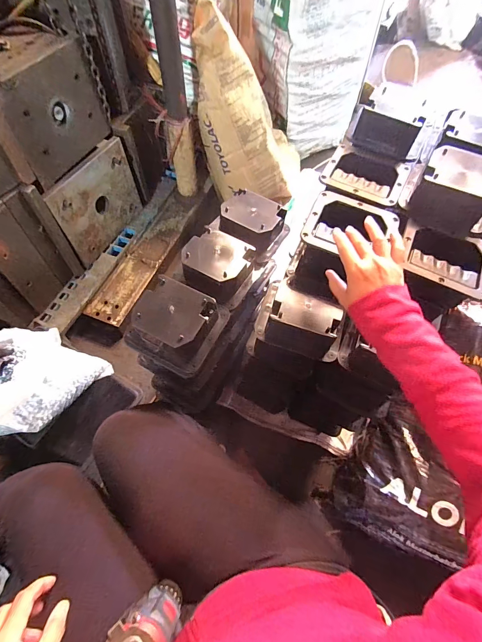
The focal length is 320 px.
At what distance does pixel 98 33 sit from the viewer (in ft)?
2.793

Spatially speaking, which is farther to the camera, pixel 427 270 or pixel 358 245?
pixel 427 270

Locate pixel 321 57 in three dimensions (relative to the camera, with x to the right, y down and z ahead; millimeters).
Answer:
(288, -949, 1138)

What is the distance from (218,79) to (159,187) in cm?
43.5

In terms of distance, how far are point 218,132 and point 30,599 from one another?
3.874 feet

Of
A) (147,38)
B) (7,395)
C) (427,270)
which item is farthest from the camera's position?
(147,38)

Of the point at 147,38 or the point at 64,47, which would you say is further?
the point at 147,38

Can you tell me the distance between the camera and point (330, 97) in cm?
128.2

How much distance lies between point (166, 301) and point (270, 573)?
0.404 meters

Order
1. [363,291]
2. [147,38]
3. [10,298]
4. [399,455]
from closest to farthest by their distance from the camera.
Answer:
[363,291], [399,455], [10,298], [147,38]

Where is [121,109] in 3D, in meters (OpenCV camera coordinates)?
(-0.378, -0.670, 1.000)

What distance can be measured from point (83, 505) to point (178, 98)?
1.063 m

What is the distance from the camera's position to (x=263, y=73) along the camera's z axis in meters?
1.280

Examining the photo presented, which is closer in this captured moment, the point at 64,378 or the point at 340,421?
the point at 64,378

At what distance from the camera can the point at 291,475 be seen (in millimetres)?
989

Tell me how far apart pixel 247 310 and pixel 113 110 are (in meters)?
0.775

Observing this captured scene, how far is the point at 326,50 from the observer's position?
1.125 meters

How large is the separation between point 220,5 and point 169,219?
0.664 meters

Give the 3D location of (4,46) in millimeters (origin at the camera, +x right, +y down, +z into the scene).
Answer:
(-545, -633, 729)

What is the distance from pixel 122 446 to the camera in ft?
1.669

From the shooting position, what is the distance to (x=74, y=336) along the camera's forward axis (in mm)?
994

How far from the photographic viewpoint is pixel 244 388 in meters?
0.925

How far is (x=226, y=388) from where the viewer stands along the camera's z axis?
88.3 cm
